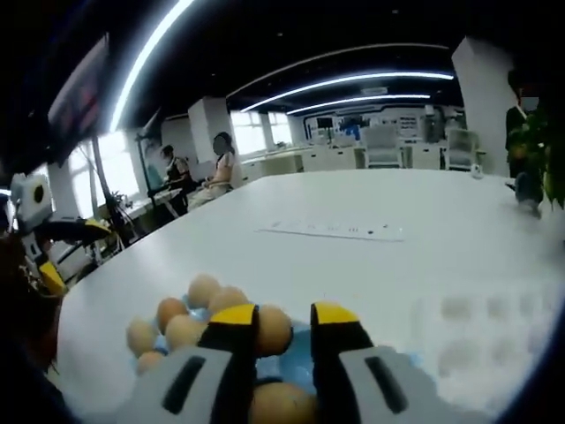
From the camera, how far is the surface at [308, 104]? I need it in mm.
5271 millimeters.

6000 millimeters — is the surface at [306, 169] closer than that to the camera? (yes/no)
Yes.

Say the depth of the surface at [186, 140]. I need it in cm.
407.8 centimeters.

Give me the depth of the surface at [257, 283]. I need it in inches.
9.1 inches.

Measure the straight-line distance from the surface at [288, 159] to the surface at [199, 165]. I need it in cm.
228.4 centimeters.

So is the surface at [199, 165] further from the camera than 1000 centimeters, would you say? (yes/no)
No.

